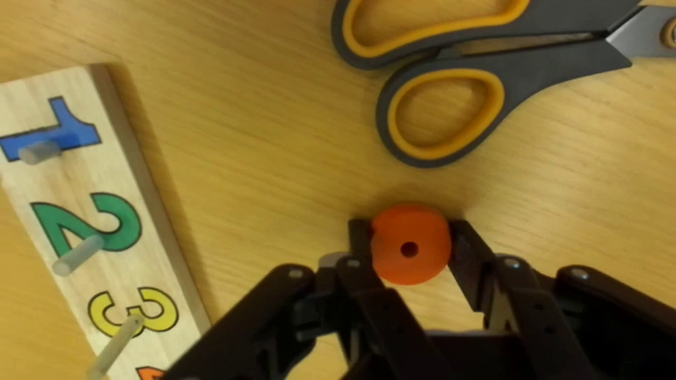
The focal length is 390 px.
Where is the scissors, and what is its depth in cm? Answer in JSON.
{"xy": [632, 29], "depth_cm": 13.2}
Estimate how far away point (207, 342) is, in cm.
9.0
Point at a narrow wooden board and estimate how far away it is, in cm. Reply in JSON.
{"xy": [81, 196], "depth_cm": 15.3}
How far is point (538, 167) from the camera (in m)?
0.16
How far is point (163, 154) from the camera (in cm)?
15.9
